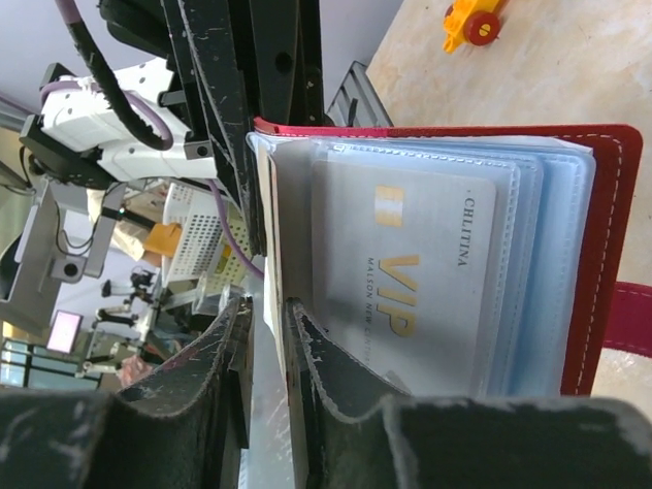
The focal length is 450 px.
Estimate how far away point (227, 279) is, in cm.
96.0
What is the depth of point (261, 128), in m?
0.172
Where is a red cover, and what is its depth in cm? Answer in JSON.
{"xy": [614, 140], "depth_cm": 10.9}
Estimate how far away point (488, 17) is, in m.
0.381
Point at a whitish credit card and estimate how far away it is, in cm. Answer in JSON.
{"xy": [401, 221], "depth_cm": 12.8}
